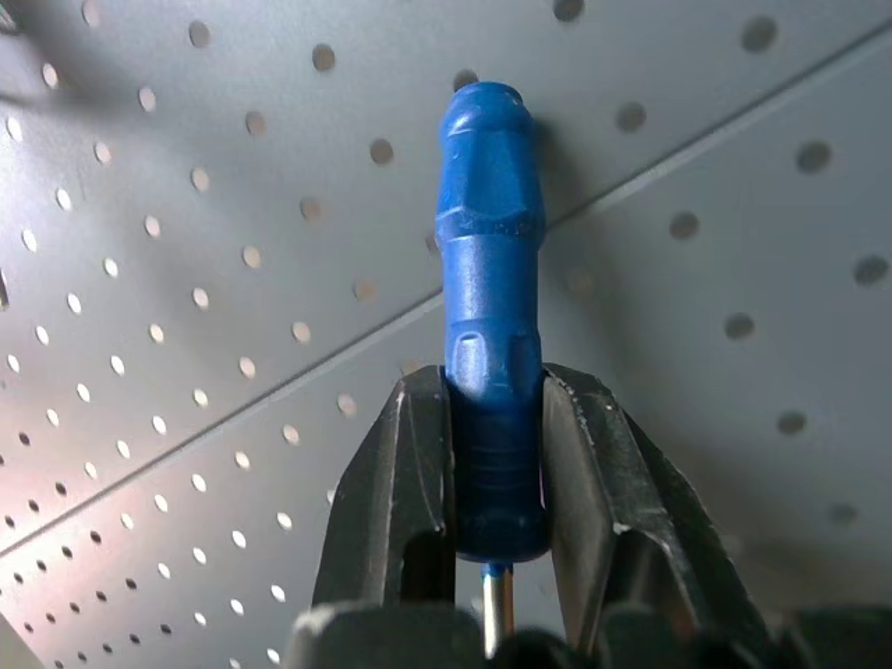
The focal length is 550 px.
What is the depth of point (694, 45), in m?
0.098
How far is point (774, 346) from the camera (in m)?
0.111
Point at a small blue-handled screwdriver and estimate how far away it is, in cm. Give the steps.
Pixel: (489, 279)
Opposite edges: (488, 81), (492, 563)
Span in pixels = sqrt((492 - 488)^2 + (563 - 81)^2) = 482 px
Physical span: about 8.4 cm
Depth = focal length * physical span / span in pixels = 550 * 8.4 / 482 = 9.6 cm
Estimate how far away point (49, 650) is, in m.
0.274
